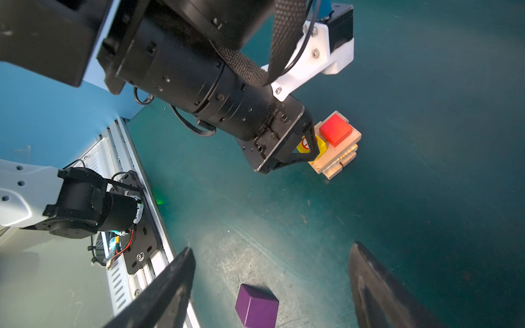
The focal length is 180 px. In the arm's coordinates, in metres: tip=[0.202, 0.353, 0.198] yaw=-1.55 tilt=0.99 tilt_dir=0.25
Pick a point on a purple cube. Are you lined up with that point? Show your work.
Purple cube: pixel (256, 306)
Spot straight below the gripper: (306, 253)
Error right in the image ≈ -0.064 m
Error up in the image ≈ -0.054 m
Image right, in the arm's axes = (cos(yaw), sin(yaw)) = (cos(-1.55), sin(-1.55)) = (0.021, -1.000)
Image up, in the arm's axes = (-sin(yaw), cos(yaw)) = (1.000, 0.021)
Move = error right * image right + error up * image up = -0.064 * (0.021, -1.000) + (-0.054) * (1.000, 0.021) = (-0.055, 0.063) m
New position = tip + move = (0.202, 0.353) + (-0.055, 0.063) = (0.147, 0.416) m
Length of the move = sqrt((-0.055)^2 + 0.063^2) = 0.084 m
Lined up (within 0.02 m)? 0.084 >= 0.02, so no
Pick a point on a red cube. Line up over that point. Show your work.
Red cube: pixel (336, 129)
Spot straight below the gripper: (306, 253)
Error right in the image ≈ 0.063 m
Error up in the image ≈ 0.137 m
Image right, in the arm's axes = (cos(yaw), sin(yaw)) = (cos(-1.55), sin(-1.55)) = (0.021, -1.000)
Image up, in the arm's axes = (-sin(yaw), cos(yaw)) = (1.000, 0.021)
Move = error right * image right + error up * image up = 0.063 * (0.021, -1.000) + 0.137 * (1.000, 0.021) = (0.138, -0.060) m
New position = tip + move = (0.202, 0.353) + (0.138, -0.060) = (0.340, 0.293) m
Length of the move = sqrt(0.138^2 + (-0.060)^2) = 0.150 m
Lined up already (within 0.02 m)? 0.150 >= 0.02, so no
